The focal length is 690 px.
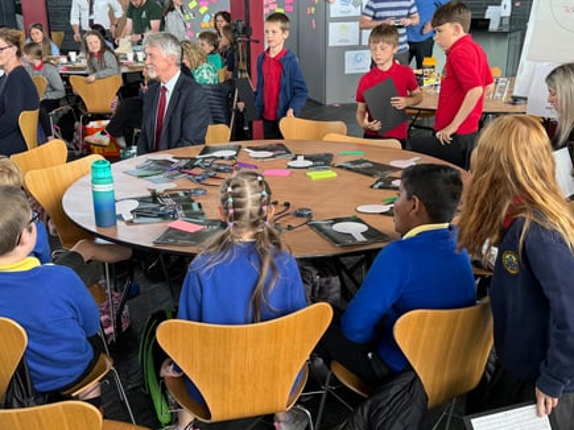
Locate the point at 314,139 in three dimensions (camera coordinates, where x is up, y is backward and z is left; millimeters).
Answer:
(499, -4567, -182)

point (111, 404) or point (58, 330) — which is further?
point (111, 404)

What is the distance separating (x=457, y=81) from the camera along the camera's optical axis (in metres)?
4.10

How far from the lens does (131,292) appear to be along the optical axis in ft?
12.8

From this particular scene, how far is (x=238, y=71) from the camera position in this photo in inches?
225

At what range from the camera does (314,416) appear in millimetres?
2818

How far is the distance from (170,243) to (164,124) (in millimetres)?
1749

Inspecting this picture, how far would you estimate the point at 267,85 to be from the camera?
5234 mm

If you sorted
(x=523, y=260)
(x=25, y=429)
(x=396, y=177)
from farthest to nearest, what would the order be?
(x=396, y=177)
(x=523, y=260)
(x=25, y=429)

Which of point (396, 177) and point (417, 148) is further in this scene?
point (417, 148)

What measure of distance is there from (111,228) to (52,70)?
4580 millimetres

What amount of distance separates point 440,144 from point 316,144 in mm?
752

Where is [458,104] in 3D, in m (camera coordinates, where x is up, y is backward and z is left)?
(0.66, -4.14, -1.02)

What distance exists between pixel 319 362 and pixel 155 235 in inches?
39.5

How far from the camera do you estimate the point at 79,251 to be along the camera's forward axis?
3062 millimetres

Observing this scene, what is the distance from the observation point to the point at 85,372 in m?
2.29

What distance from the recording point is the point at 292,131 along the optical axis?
4.61m

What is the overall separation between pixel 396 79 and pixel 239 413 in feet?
10.5

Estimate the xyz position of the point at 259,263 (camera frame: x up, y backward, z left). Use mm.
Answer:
(-146, -2092, 84)

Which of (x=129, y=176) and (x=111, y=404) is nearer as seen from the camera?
(x=111, y=404)

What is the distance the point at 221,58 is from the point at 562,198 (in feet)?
15.9

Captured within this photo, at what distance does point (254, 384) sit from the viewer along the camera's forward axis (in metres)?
2.00

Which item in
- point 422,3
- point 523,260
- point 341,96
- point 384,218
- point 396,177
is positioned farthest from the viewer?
point 341,96
